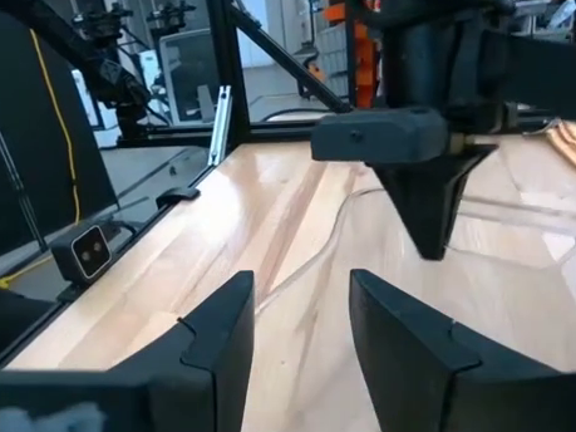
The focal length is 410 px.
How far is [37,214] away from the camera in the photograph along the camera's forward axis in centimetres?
206.8

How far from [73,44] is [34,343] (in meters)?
0.578

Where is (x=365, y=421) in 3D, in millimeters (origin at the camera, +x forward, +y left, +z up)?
(238, -45, -119)

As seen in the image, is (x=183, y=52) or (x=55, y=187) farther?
(x=183, y=52)

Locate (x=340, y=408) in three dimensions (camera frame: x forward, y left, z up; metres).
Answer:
(0.247, -0.031, -0.116)

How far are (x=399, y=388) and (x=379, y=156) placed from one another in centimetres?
12.1

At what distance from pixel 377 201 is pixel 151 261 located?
0.867 ft

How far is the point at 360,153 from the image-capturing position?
184 mm

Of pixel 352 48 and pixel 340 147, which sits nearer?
pixel 340 147

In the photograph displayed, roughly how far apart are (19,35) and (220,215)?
81.02 inches

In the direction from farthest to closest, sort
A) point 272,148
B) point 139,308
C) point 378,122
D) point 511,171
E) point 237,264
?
point 272,148 → point 511,171 → point 237,264 → point 139,308 → point 378,122

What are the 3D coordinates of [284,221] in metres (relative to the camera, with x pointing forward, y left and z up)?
(0.465, 0.005, -0.006)

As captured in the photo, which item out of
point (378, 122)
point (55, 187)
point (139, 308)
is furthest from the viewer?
point (55, 187)

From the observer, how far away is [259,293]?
0.355 meters

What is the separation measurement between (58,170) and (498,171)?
2.233 meters

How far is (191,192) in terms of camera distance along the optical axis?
55.5 centimetres

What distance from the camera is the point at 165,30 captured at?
3451 millimetres

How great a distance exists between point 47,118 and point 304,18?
2.766m

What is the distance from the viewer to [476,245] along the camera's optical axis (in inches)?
15.14

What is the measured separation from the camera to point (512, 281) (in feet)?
1.094

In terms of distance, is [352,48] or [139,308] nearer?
[139,308]

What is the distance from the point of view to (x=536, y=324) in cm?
29.1

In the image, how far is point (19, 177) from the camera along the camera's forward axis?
1.974 m
